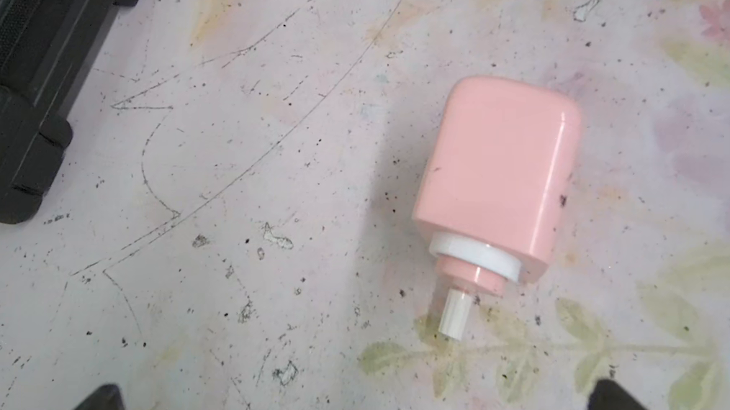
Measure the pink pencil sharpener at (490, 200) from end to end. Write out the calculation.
True size ≈ 11.3 cm
Edge pixels: (452, 339), (524, 83)
Size in the image = √((524 − 452)² + (339 − 83)²) = 266 px
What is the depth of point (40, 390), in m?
0.28
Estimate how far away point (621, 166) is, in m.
0.25
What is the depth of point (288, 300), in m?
0.26
